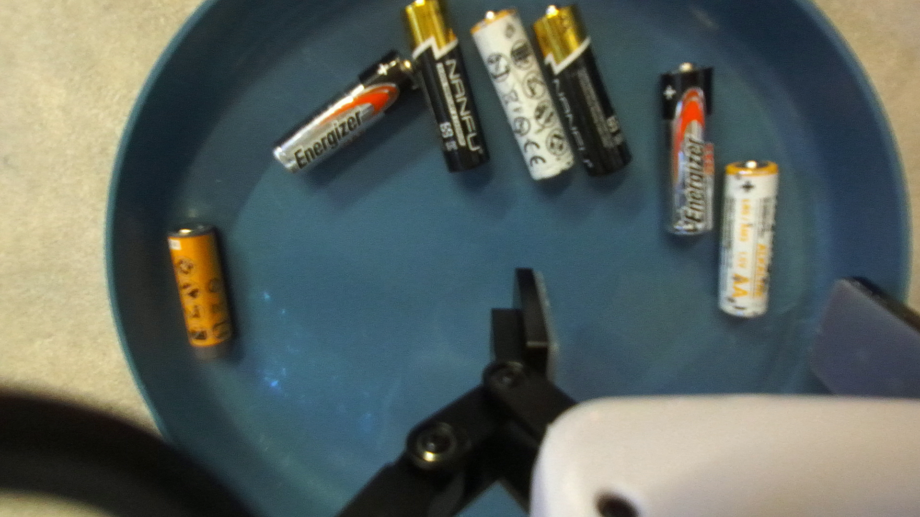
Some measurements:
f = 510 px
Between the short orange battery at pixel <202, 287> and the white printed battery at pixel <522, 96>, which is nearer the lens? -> The closer one is the white printed battery.
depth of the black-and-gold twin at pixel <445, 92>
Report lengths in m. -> The black-and-gold twin at pixel <445, 92> sits about 0.147 metres away.
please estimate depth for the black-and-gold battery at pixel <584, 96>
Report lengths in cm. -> The camera is 14.6 centimetres from the black-and-gold battery at pixel <584, 96>.
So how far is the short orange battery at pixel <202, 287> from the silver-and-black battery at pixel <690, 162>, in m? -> Roughly 0.164 metres.
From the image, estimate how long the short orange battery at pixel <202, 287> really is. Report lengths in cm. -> close to 4.4 centimetres
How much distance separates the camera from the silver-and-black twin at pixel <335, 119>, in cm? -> Roughly 15.2 centimetres.
